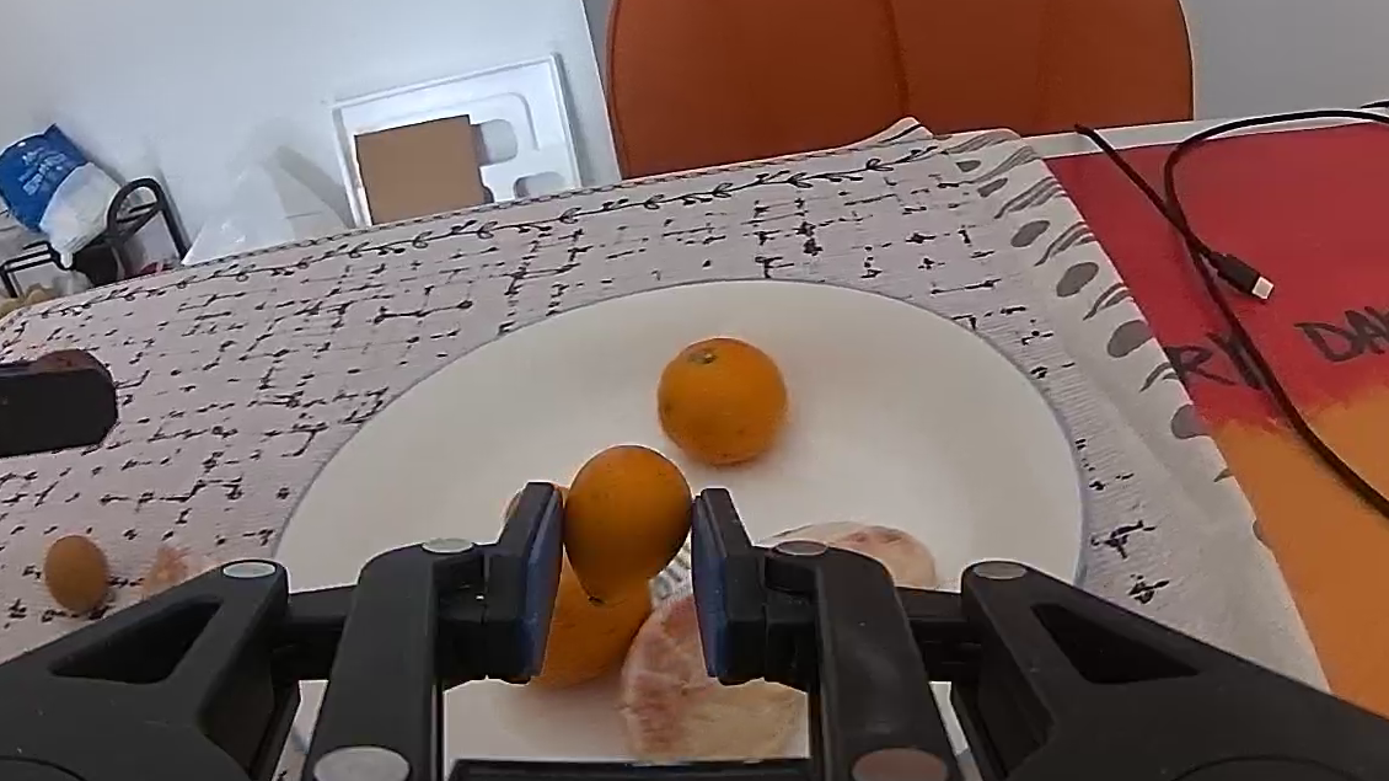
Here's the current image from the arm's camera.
Query: Depth of the small orange located at (x=719, y=399) from the viewer?
Result: The distance between the lens and the small orange located at (x=719, y=399) is 0.260 m.
Query: The small orange located at (x=719, y=399): how wide?
Result: Width-wise, the small orange located at (x=719, y=399) comes in at 0.038 m.
Query: Could you work out the distance between the small orange located at (x=719, y=399) and the white plate located at (x=917, y=432)?
Result: The direct distance between the small orange located at (x=719, y=399) and the white plate located at (x=917, y=432) works out to 0.057 m.
